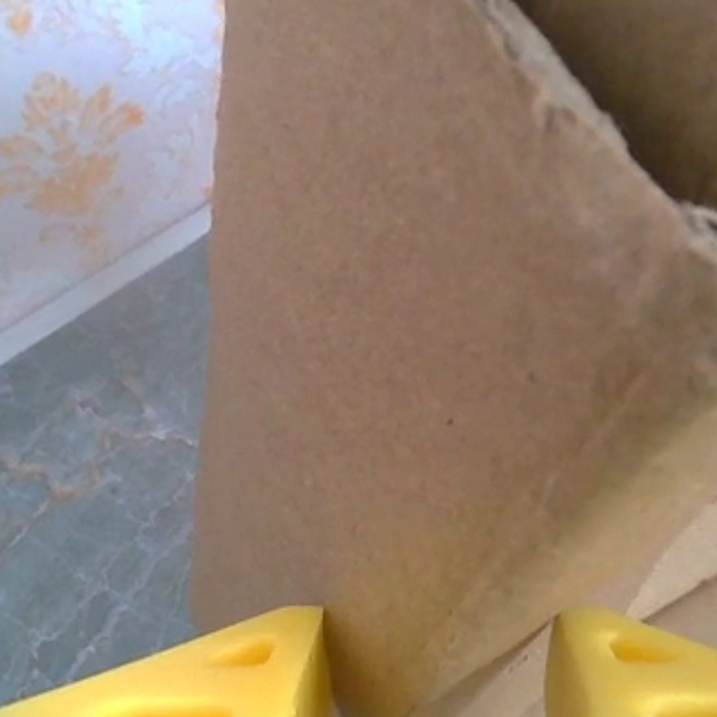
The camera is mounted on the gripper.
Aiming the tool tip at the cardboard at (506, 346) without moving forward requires 0.005 m right and 0.044 m up.
